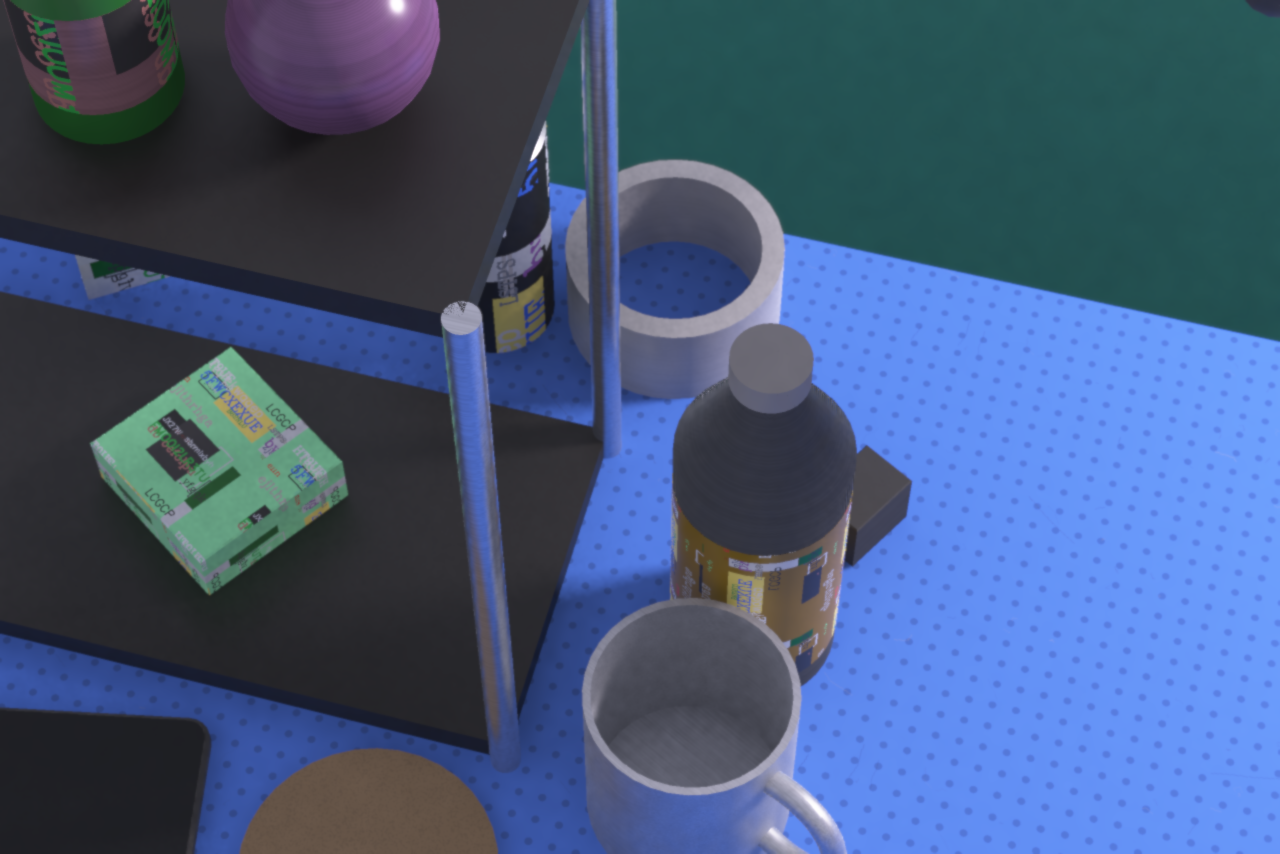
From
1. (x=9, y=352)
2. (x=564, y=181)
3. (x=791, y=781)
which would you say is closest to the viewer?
(x=791, y=781)

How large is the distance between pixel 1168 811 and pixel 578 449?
28.8cm

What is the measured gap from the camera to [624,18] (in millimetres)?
1667

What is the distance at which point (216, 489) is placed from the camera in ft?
3.65

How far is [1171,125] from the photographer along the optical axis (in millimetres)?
1614

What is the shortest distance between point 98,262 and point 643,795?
375 millimetres

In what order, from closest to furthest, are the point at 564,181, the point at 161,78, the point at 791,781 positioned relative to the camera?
the point at 161,78, the point at 791,781, the point at 564,181

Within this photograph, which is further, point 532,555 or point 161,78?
point 532,555

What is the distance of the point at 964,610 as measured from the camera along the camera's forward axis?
3.702ft

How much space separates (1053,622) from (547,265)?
0.865ft

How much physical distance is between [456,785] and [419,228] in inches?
12.39

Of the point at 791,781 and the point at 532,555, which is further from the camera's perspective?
the point at 532,555

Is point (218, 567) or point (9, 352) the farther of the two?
point (9, 352)

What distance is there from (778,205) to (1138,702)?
0.73 meters

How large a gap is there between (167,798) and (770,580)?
260 millimetres

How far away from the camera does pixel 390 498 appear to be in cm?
114.2

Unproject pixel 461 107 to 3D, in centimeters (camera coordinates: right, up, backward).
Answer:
(-5.8, 10.3, -86.9)

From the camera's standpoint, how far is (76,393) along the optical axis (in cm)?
117.0

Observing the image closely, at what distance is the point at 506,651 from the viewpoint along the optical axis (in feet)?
3.29

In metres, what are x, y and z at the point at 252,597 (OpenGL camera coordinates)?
(-0.160, -0.071, -1.117)

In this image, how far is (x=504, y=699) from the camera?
3.392 feet

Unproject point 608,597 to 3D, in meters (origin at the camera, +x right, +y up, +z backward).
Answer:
(-0.013, -0.072, -1.132)

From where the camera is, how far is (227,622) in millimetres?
1110
